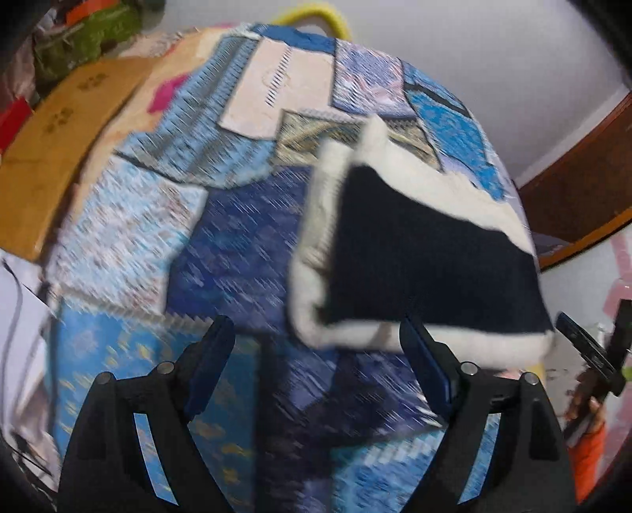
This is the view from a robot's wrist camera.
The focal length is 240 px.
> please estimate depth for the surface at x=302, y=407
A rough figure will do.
133mm
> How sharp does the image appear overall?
Somewhat blurry
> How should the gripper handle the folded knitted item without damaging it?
Grip several layers of the fabric gently and lift slowly to avoid snagging the knit.
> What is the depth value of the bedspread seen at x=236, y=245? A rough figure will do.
175mm
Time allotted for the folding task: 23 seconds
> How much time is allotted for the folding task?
23 seconds
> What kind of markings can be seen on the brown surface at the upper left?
Paw prints
